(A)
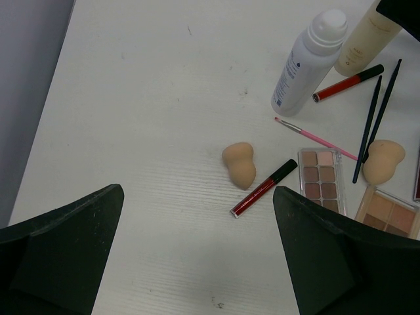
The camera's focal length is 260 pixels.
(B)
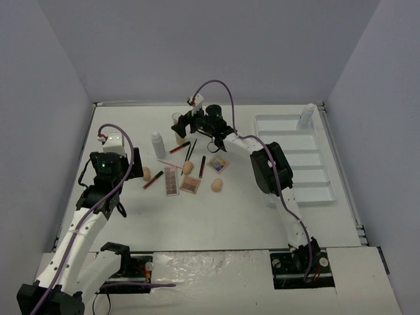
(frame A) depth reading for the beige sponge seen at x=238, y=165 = 308 mm
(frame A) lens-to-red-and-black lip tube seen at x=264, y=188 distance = 317 mm
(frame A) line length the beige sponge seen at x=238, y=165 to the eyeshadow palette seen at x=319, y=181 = 107 mm
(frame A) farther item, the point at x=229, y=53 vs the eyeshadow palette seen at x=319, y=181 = the point at x=229, y=53
